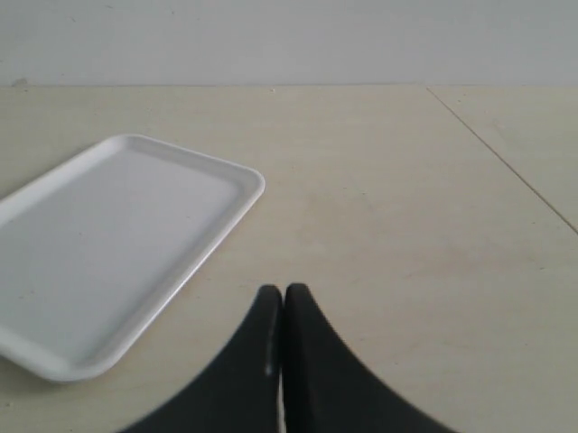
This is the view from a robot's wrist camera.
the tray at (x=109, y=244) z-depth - 36.5cm
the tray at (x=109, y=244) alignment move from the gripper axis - 14.2cm left and 9.1cm down
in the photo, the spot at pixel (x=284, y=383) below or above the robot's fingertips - below
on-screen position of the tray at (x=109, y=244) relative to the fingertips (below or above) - above
